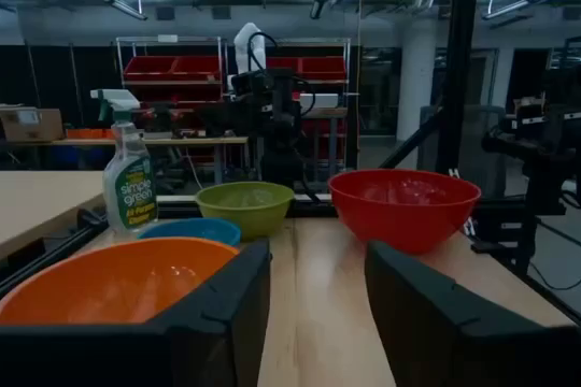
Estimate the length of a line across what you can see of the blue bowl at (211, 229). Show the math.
Physical size ≈ 14.3 cm
Opposite edges: (155, 226), (241, 233)
Size in the image = √((241 − 155)² + (233 − 226)²) = 86 px
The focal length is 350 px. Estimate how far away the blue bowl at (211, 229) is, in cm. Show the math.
Depth = focal length × physical size ÷ size in the image = 350 × 14.3 ÷ 86 = 58.2 cm
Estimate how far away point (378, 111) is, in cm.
501.9
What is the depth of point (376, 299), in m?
0.096
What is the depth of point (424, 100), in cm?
490.1
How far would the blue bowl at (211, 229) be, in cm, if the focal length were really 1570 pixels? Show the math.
Depth = focal length × physical size ÷ size in the image = 1570 × 14.3 ÷ 86 = 261.1 cm
